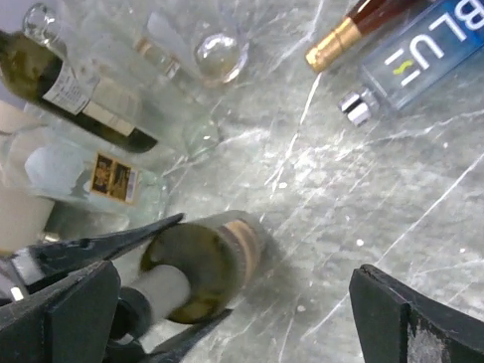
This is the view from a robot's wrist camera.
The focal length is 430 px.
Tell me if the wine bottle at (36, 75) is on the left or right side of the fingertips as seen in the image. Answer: Left
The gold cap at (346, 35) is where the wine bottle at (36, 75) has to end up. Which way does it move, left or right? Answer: Right
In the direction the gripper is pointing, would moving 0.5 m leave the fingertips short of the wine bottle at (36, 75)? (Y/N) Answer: N
